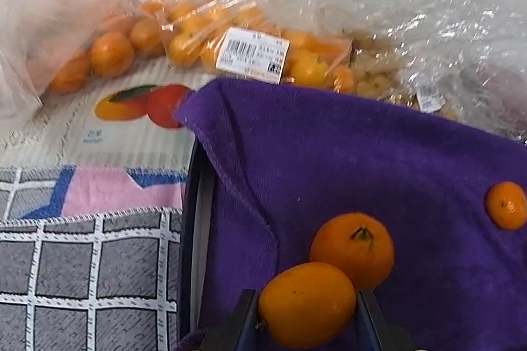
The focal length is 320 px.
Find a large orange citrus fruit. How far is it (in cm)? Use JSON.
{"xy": [305, 307], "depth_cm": 10.4}
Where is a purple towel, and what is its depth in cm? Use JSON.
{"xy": [296, 158], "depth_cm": 20.8}
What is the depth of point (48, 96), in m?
0.18
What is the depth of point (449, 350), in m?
0.17
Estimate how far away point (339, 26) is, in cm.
23.6
